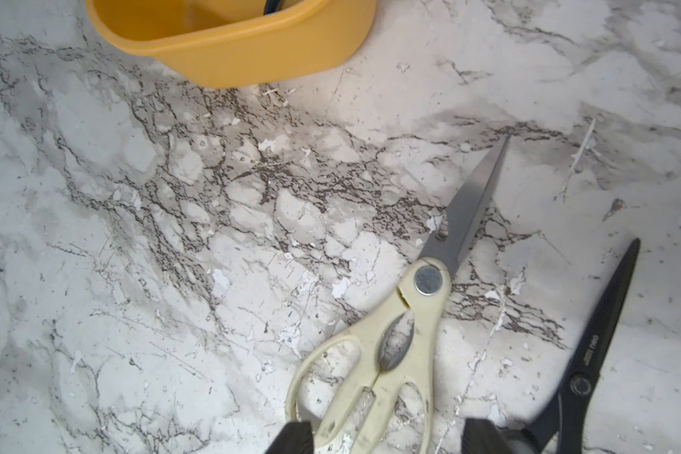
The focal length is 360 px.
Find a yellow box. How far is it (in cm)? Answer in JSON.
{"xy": [176, 13], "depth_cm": 24.6}
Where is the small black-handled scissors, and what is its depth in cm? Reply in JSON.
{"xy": [562, 419], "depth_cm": 17.6}
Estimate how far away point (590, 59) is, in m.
0.196
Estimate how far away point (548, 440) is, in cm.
17.7
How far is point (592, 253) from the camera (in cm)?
18.6
